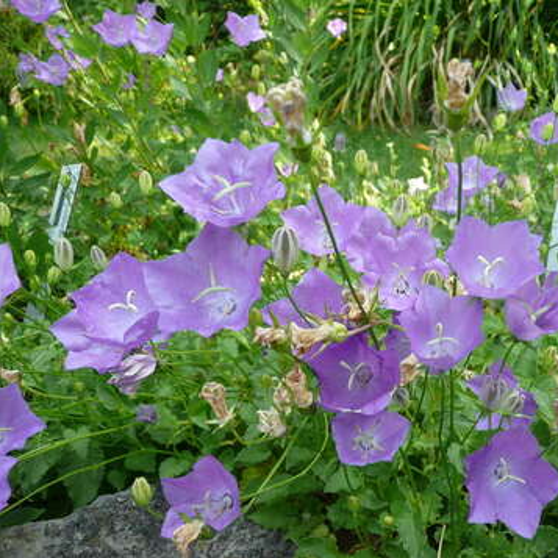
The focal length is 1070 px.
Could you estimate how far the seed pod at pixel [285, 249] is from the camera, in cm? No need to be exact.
It's 34 centimetres away.
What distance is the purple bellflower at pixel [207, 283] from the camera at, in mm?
Approximately 369 millimetres.
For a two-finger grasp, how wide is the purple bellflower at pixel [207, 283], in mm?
I'd say 42 millimetres.
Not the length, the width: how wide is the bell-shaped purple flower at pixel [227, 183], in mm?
37 millimetres, roughly.
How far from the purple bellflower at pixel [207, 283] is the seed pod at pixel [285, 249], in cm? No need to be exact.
Best guess: 4 centimetres.
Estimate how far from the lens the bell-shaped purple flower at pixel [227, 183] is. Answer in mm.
Approximately 366 millimetres.
